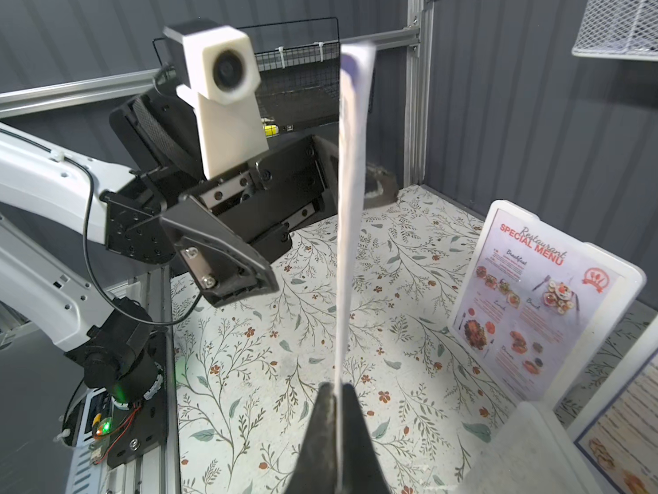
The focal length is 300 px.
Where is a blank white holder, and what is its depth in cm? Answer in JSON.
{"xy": [522, 454], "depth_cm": 20.5}
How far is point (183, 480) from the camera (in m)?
0.366
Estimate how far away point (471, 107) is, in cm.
70.1
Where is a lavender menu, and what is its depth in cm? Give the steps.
Position in the image: (530, 302)
Edge pixels: (497, 383), (571, 236)
Span in the image = sqrt((571 - 497)**2 + (383 - 236)**2) = 165 px
True span ~ 21.1 cm
Distance = focal length * true span / span in the image = 300 * 21.1 / 165 = 38.4 cm
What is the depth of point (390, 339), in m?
0.491
